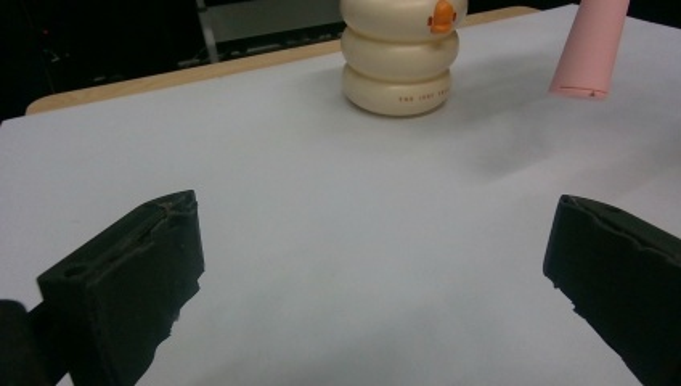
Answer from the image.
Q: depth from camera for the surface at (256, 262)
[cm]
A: 19.5 cm
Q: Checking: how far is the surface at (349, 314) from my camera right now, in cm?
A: 17.1 cm
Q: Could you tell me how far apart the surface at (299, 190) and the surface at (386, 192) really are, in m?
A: 0.059 m
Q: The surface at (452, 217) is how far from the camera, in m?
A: 0.219 m
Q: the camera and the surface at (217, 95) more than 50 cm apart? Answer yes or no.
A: no
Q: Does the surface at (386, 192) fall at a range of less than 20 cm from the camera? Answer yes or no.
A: no
